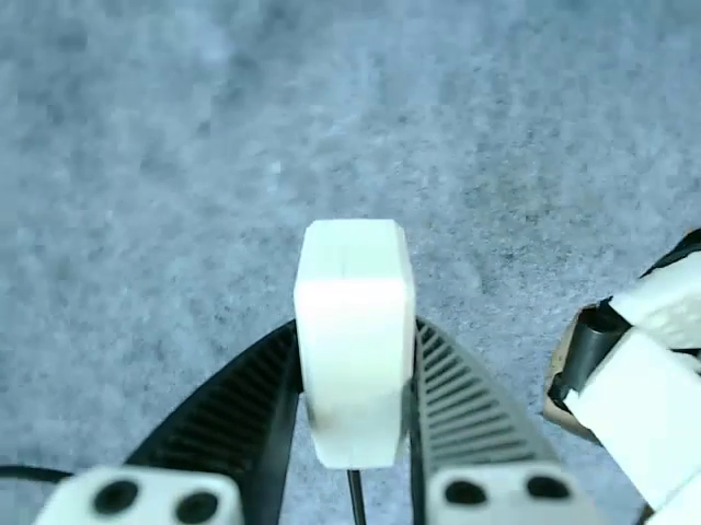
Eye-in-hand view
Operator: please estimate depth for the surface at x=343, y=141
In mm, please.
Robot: 149
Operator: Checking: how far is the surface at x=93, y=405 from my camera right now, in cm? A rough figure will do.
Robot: 18
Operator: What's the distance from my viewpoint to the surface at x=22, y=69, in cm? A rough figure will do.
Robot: 12
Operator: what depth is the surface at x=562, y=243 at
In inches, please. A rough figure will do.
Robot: 7
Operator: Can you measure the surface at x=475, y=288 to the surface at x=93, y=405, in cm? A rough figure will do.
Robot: 15
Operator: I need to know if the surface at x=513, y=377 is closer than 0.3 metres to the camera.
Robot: yes
